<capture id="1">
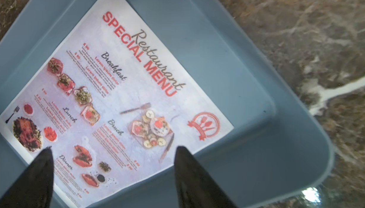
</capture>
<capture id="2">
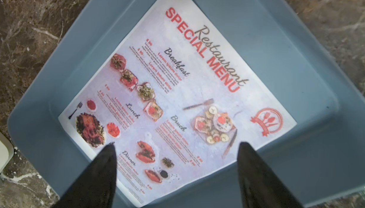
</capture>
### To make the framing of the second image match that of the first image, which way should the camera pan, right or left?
right

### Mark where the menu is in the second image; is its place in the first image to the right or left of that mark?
left

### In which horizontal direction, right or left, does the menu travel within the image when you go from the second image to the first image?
left

